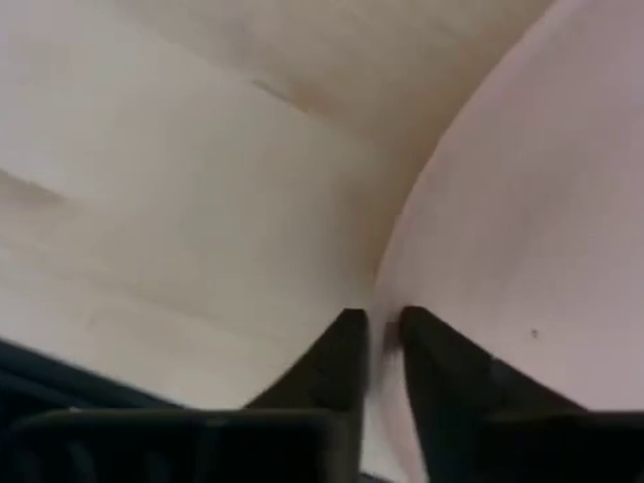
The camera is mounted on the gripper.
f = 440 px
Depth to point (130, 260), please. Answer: Its depth is about 0.115 metres.
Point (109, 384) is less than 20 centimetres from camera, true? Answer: Yep
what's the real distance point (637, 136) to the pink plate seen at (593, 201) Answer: I get 0.016 metres.
